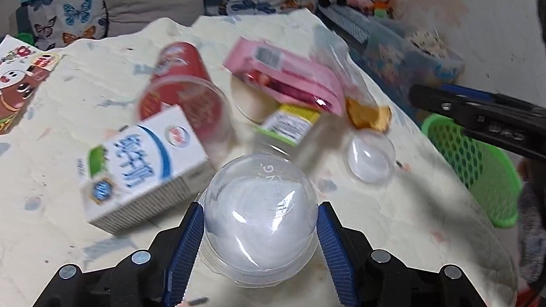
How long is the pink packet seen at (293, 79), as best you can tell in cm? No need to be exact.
Around 12 cm.
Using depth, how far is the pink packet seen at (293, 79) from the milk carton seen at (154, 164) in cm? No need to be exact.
Around 14 cm.
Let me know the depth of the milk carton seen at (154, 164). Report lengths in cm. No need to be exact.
Around 18 cm.
